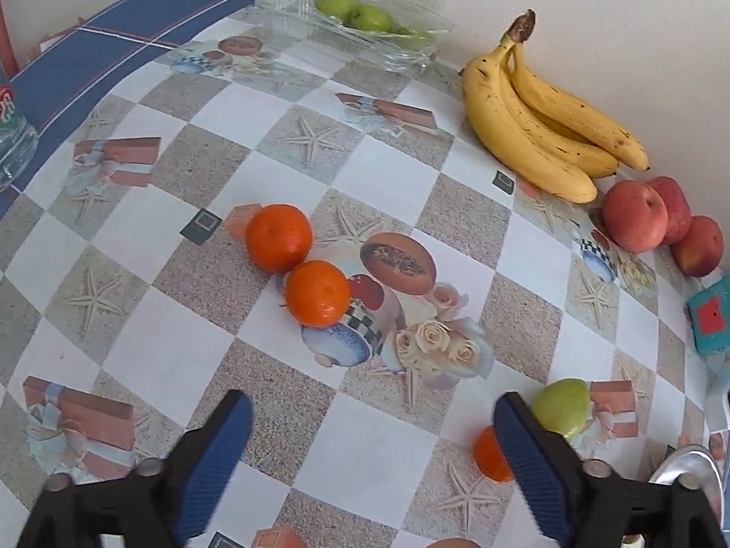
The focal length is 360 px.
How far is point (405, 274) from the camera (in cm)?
23.0
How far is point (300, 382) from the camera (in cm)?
19.2
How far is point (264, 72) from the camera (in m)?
0.277
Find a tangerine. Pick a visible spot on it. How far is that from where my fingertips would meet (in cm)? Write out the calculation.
Where the fingertips would meet: at (368, 388), depth ≈ 13.1 cm
Tangerine: at (316, 286), depth ≈ 18.3 cm
Forward = object depth - fingertip depth = 18.3 - 13.1 = 5.2 cm
Right of the fingertips ≈ -2.7 cm
Down from the fingertips ≈ -3.9 cm
Total distance = √(forward² + right² + down²) = √(5.2² + (-2.7)² + (-3.9)²) = 7.0 cm
